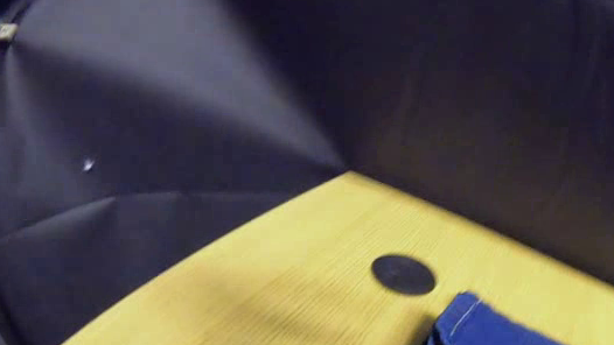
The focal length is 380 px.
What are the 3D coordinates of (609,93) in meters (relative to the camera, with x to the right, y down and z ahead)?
(0.206, -0.085, 0.206)

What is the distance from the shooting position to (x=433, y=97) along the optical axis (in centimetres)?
30.0

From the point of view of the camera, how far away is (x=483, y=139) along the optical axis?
290 millimetres

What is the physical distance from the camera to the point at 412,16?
27.6cm

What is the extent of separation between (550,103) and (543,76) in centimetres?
2.5

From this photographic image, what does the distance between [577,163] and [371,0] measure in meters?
0.232

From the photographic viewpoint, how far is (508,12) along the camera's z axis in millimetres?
229

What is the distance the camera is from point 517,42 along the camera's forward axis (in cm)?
23.7

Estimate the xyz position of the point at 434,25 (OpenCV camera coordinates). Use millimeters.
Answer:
(85, -139, 269)

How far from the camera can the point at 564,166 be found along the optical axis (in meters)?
0.253

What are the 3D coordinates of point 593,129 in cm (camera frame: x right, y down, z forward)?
(20.8, -5.2, 22.5)

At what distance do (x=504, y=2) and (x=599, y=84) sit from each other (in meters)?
0.099

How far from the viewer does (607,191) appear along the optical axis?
0.773 ft

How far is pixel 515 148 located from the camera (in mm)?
275

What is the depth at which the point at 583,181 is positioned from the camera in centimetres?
24.7
